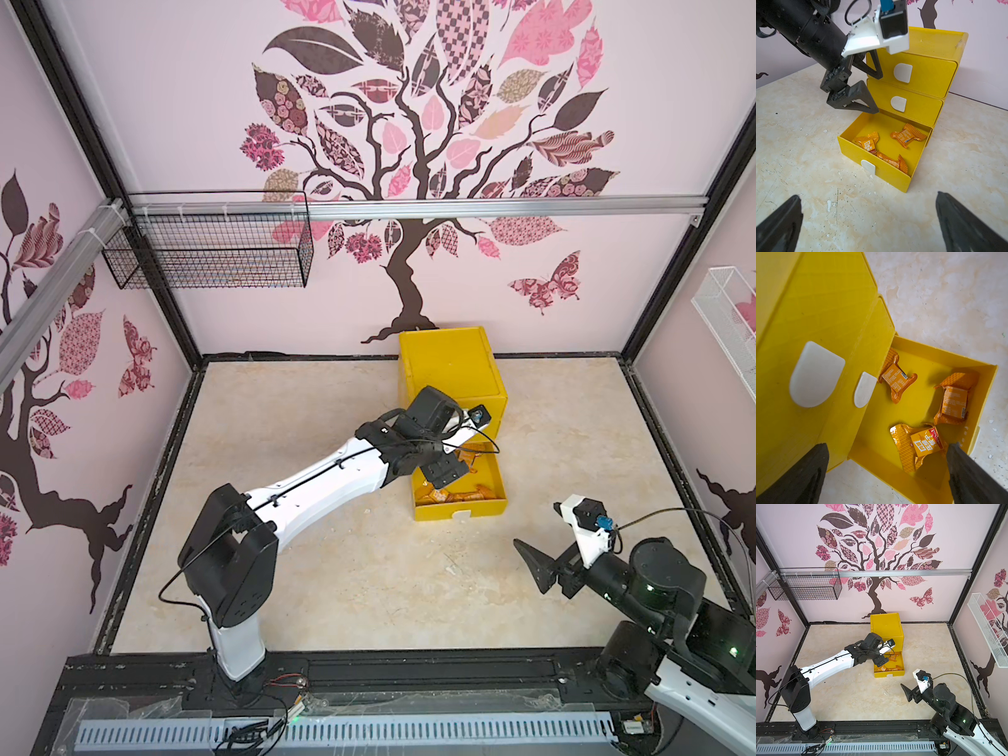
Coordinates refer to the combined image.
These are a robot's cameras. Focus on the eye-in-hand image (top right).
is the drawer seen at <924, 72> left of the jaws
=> Nope.
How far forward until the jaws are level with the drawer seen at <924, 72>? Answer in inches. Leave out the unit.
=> 9.0
